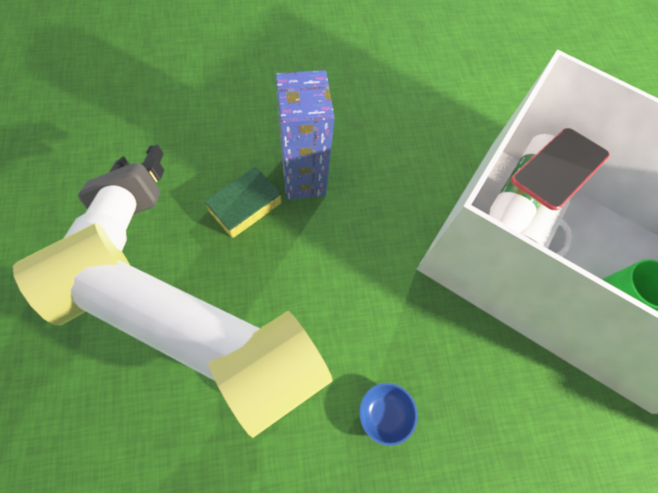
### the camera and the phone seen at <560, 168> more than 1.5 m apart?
No.

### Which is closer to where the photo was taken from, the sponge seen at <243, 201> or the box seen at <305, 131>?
The box.

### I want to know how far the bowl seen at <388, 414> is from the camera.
0.601 m.

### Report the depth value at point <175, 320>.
0.365 m.

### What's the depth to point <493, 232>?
0.498 m.

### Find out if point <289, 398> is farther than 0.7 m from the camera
No.

